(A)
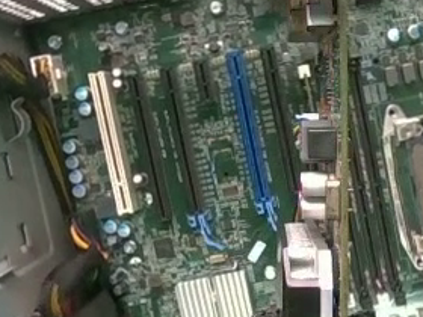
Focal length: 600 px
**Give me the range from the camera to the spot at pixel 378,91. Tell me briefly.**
About 13.8 inches from the camera.

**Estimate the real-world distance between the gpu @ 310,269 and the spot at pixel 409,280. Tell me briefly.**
Looks like 9.7 inches.

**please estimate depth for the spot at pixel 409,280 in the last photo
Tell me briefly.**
Roughly 14.0 inches.

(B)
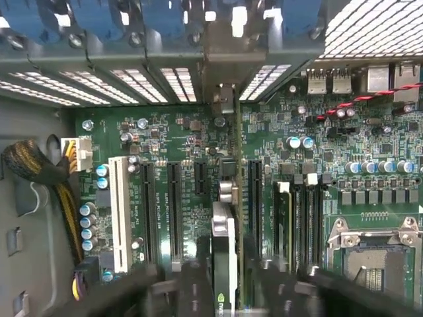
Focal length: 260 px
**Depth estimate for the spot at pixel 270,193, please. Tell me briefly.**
Roughly 7.9 inches.

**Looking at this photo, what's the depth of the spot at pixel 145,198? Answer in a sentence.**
The spot at pixel 145,198 sits about 7.8 inches away.

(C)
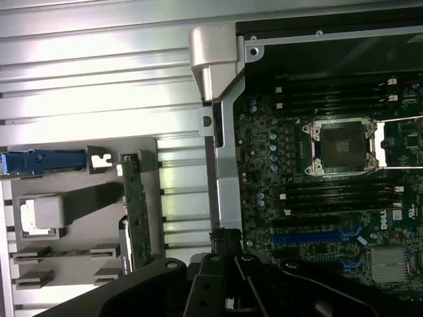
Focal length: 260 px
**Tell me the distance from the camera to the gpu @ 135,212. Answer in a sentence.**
I'd estimate 12.2 inches.

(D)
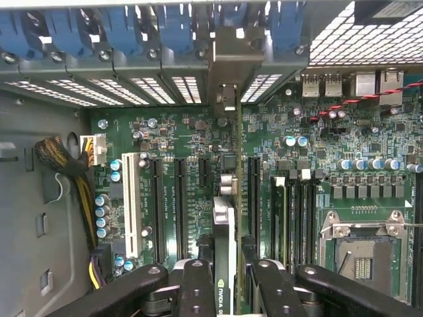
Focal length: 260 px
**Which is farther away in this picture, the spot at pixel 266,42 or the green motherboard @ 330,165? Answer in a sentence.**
The green motherboard @ 330,165 is more distant.

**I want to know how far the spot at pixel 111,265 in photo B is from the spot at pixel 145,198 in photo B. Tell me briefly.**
Close to 2.3 inches.

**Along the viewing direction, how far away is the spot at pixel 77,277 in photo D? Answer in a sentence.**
That's 8.0 inches.

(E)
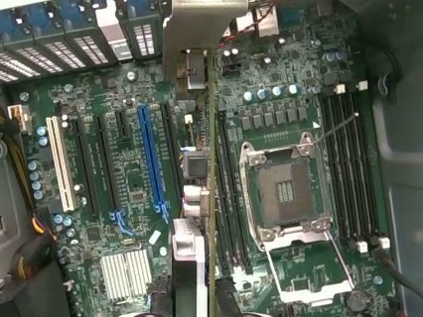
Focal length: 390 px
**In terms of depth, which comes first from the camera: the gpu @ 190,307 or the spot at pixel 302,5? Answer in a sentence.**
It looks like the gpu @ 190,307 is nearer.

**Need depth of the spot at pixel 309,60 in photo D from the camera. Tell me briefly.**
Roughly 4.3 inches.

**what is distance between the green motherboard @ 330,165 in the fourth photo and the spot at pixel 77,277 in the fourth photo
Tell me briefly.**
~8.9 inches

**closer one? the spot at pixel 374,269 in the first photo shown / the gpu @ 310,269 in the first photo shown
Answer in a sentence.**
The gpu @ 310,269 in the first photo shown is nearer.

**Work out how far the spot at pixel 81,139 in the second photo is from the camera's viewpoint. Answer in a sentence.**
The depth is 7.1 inches.

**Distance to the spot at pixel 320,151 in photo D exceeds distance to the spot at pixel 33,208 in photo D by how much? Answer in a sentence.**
The gap is 2.4 inches.

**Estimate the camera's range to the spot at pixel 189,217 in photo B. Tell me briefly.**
Close to 7.9 inches.

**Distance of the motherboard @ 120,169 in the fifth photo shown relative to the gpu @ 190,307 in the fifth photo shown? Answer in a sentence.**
My estimate is 9.5 inches.

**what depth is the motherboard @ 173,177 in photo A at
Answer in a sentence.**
The depth is 14.6 inches.

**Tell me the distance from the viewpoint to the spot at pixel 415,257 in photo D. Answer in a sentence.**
It's 8.8 inches away.

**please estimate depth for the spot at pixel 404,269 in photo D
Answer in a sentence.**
The camera is 8.8 inches from the spot at pixel 404,269 in photo D.

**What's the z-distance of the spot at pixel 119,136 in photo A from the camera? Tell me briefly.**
Close to 14.3 inches.

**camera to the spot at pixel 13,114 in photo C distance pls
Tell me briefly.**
Depth: 15.1 inches.

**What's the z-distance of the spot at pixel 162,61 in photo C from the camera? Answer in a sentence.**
Its depth is about 14.4 inches.

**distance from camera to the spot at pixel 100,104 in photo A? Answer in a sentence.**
The spot at pixel 100,104 in photo A sits about 14.1 inches away.

